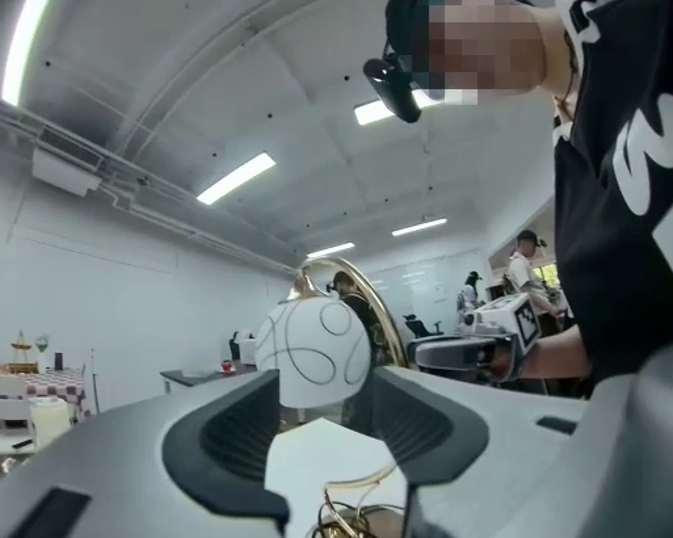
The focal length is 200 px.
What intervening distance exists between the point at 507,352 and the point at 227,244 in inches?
152.71

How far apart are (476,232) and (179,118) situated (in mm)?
6438

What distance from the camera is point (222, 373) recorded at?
1373 mm

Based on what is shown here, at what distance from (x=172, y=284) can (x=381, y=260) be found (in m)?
4.860

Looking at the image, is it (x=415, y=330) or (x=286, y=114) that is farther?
(x=415, y=330)

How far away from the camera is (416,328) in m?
4.065

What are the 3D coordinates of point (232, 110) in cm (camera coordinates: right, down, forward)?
(-123.4, -194.2, 188.8)

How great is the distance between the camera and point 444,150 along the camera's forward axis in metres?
3.055

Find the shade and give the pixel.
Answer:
[312, 353]

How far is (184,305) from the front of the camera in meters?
2.797

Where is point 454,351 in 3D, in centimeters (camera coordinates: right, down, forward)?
(12.7, 8.7, 18.6)

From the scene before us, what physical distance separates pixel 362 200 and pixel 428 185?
1.515 metres

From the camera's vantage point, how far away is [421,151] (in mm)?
3087

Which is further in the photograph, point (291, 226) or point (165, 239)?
point (291, 226)

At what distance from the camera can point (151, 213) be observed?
2.058 metres

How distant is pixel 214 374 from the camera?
1344mm

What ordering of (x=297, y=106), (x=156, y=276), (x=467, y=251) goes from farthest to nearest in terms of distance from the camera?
(x=467, y=251)
(x=156, y=276)
(x=297, y=106)

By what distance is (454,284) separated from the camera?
4709mm
